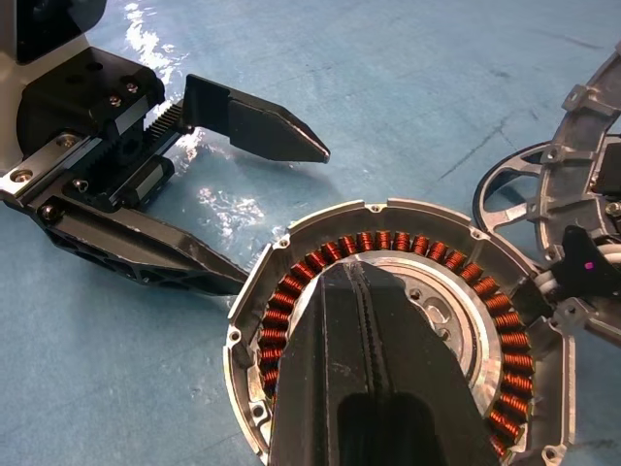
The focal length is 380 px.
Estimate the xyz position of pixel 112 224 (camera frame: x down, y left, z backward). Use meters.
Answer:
(-0.003, 0.065, -0.127)

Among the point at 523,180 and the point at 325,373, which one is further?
the point at 523,180

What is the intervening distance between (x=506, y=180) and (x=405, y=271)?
0.086 meters

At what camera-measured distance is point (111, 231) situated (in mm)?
128

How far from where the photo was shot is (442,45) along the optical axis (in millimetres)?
252

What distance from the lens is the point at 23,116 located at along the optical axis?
14.0 centimetres

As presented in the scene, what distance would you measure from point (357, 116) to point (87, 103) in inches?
5.28

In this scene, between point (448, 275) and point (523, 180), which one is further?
point (523, 180)

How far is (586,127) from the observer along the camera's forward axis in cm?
11.0

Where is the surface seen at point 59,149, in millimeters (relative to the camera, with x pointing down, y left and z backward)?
(-30, 85, -131)

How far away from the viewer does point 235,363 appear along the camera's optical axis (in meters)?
0.109

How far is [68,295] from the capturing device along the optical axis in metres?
0.158

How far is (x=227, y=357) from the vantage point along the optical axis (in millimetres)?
105

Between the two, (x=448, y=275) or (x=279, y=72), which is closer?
(x=448, y=275)

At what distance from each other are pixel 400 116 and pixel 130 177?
0.142m

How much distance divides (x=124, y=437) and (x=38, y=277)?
0.084m

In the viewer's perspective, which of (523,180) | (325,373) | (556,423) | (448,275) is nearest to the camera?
(325,373)

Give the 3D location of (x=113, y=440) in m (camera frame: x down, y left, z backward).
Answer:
(0.068, 0.064, -0.125)

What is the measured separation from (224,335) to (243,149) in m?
0.093

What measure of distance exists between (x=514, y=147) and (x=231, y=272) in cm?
15.5

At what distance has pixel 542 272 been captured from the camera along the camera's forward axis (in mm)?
112

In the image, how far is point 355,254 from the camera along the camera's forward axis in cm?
12.9

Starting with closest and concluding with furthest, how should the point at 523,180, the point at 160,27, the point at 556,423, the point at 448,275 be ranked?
the point at 556,423 → the point at 448,275 → the point at 523,180 → the point at 160,27
